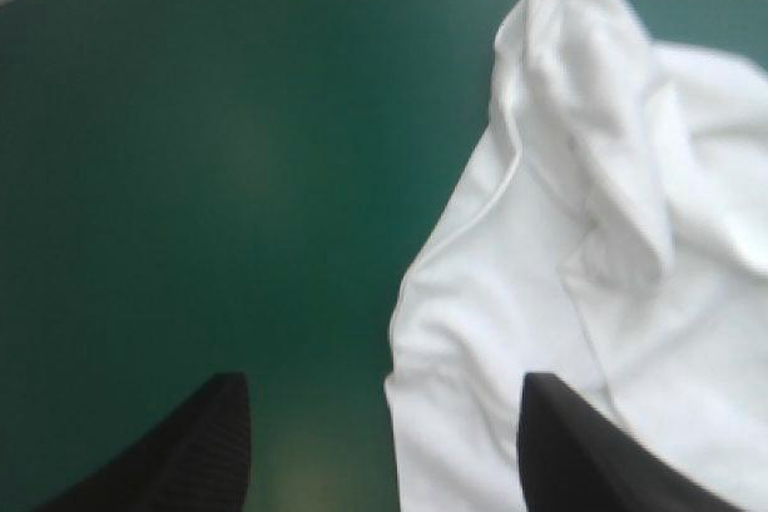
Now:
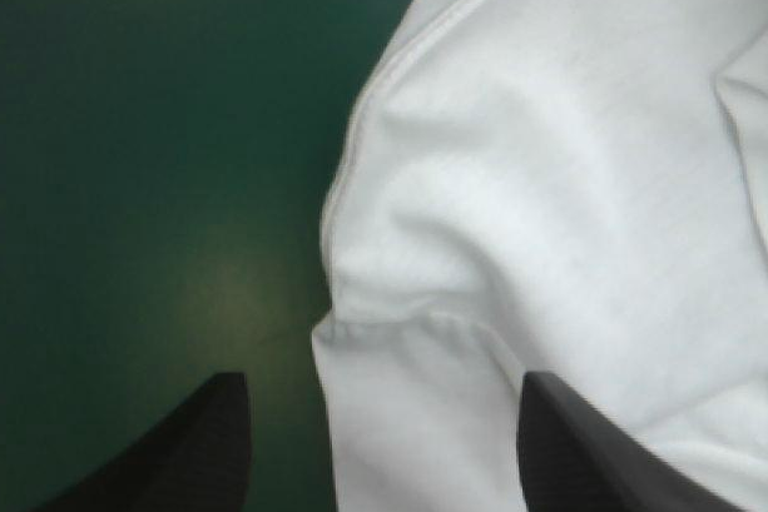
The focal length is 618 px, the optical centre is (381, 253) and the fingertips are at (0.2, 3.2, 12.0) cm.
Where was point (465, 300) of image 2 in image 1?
[454, 359]
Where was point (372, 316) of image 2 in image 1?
[413, 367]
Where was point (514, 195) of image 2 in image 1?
[472, 314]
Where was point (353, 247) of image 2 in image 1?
[403, 334]
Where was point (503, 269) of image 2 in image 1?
[470, 347]
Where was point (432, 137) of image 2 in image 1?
[435, 290]
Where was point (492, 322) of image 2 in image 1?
[468, 376]
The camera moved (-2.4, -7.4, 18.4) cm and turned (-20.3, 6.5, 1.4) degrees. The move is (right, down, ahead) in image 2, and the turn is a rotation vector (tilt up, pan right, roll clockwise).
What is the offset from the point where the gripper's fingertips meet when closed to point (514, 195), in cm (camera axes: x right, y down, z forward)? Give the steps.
In image 1: (472, 314)
Lens distortion: small
Without the rotation = (472, 314) rotated by (20.3, -6.5, -1.4) degrees = (401, 90)
Parallax in x = 401 - 514 = -113 px
Pixels from centre = 401 - 381 = 20 px
Depth = (focal length * move right - pixels from centre * move ahead) / parallax = (618 * (-2.4) - 20 * 18.4) / (-113) = (-1483.2 - 368) / (-113) = -1851.2 / (-113) = 16.4 cm
Right of the camera = (x - centre x) * depth / focal length = (514 - 381) * 16.4 / 618 = 3.5 cm
Down from the camera = (y - centre y) * depth / focal length = (195 - 253) * 16.4 / 618 = -1.5 cm
Offset = (right, down, depth) - fingertips = (3.5, -1.5, 16.4) - (0.2, 3.2, 12.0) = (3.3, -4.7, 4.4) cm
Between the fingers? no
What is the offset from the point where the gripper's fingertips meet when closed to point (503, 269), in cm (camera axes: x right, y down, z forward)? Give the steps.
In image 1: (470, 347)
Lens distortion: small
Without the rotation = (470, 347) rotated by (20.3, -6.5, -1.4) degrees = (399, 124)
Parallax in y = 124 - 269 = -145 px
Pixels from centre = 124 - 253 = -129 px
Depth = (focal length * move down - pixels from centre * move ahead) / parallax = (618 * (-7.4) - (-129) * 18.4) / (-145) = (-4573.2 - (-2373.6)) / (-145) = -2199.6 / (-145) = 15.2 cm
Right of the camera = (x - centre x) * depth / focal length = (503 - 381) * 15.2 / 618 = 3.0 cm
Down from the camera = (y - centre y) * depth / focal length = (269 - 253) * 15.2 / 618 = 0.4 cm
Offset = (right, down, depth) - fingertips = (3.0, 0.4, 15.2) - (0.2, 3.2, 12.0) = (2.8, -2.8, 3.2) cm
Between the fingers? no
